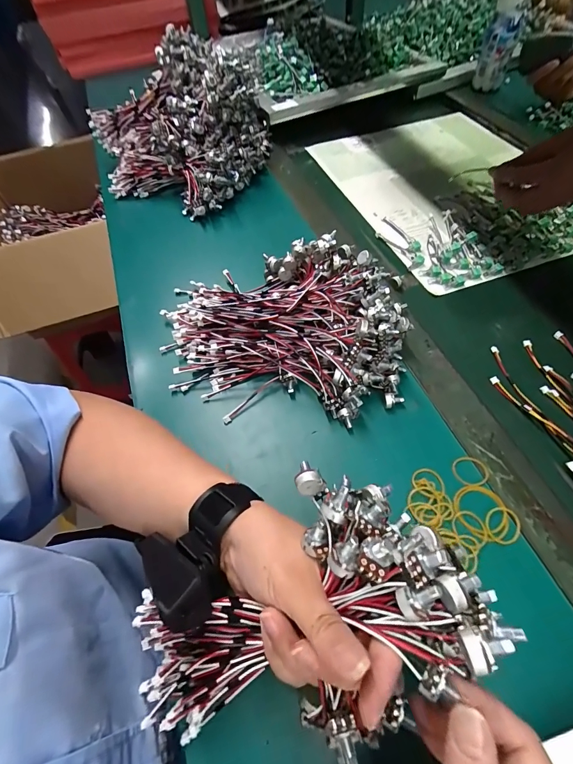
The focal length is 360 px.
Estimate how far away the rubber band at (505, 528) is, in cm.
31.0
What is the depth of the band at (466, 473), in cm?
33.9
